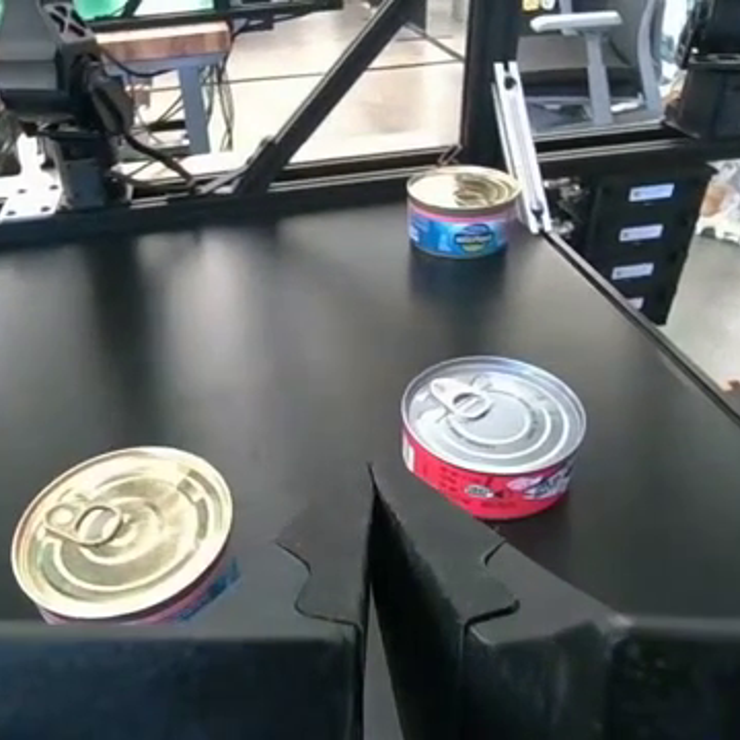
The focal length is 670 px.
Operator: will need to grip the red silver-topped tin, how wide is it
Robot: roughly 3.2 inches
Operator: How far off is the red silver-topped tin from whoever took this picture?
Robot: roughly 12.2 inches
